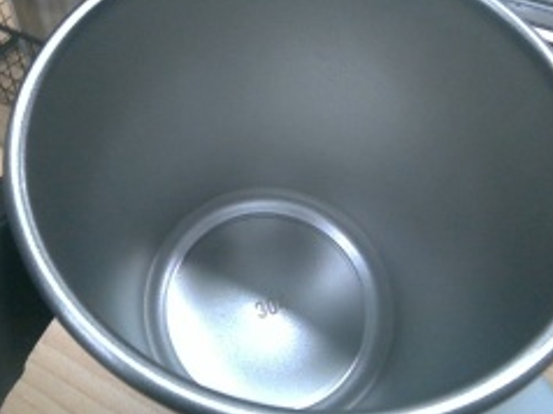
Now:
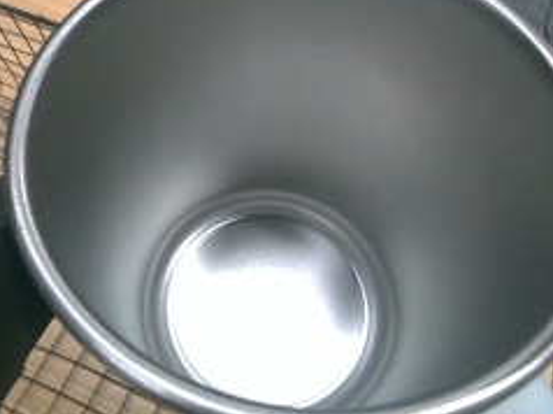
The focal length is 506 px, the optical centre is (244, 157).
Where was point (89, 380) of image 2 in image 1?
hidden
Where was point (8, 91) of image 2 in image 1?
hidden
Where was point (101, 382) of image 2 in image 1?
hidden
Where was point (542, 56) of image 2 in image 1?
on the gripper
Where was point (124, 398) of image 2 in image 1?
hidden
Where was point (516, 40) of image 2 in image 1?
on the gripper
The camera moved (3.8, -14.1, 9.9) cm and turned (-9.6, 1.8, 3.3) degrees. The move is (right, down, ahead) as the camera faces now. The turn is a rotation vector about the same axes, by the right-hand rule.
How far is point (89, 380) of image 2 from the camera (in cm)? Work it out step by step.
Same point in image 1: hidden, so can't triangulate
Depth by eye ~ 21.0 cm
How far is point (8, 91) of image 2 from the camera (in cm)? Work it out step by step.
Same point in image 1: hidden, so can't triangulate
Depth by eye ~ 28.9 cm
